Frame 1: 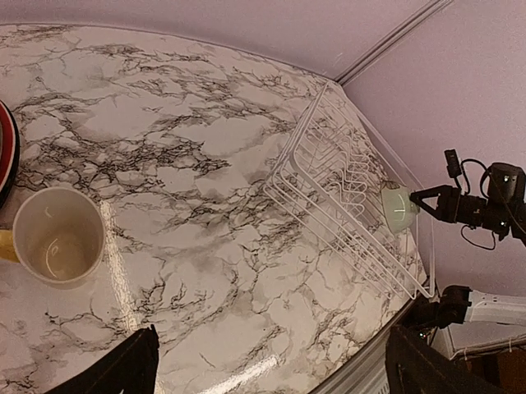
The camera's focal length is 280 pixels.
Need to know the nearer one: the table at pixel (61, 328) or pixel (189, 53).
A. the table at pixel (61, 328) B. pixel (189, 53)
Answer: A
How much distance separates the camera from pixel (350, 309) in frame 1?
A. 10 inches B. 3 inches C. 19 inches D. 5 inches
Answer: C
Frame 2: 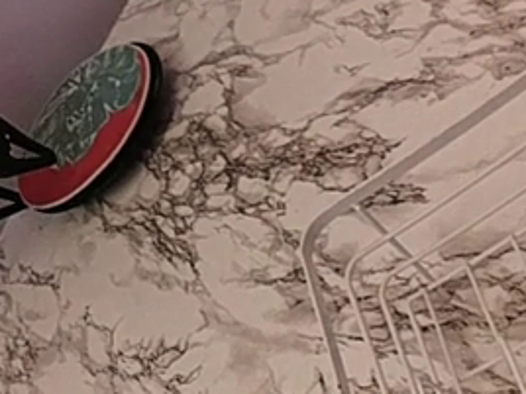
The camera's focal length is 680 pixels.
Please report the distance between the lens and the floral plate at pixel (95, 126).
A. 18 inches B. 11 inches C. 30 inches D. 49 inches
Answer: C
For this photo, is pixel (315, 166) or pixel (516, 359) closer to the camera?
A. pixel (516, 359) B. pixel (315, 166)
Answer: A
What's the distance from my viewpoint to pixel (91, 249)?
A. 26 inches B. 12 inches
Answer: A
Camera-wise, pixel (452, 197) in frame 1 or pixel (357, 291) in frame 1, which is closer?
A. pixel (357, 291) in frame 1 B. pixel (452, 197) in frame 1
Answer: B
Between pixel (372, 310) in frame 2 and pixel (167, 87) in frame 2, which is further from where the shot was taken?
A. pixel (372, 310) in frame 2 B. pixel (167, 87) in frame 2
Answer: B
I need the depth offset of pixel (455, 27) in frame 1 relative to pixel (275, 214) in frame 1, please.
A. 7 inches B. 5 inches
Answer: B
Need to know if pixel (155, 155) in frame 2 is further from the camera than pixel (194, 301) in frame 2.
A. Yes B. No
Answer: A
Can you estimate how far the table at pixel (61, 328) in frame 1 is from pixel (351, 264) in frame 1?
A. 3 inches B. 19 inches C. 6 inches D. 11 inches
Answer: B
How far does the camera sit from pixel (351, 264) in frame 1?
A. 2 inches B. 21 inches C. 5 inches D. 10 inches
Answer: B
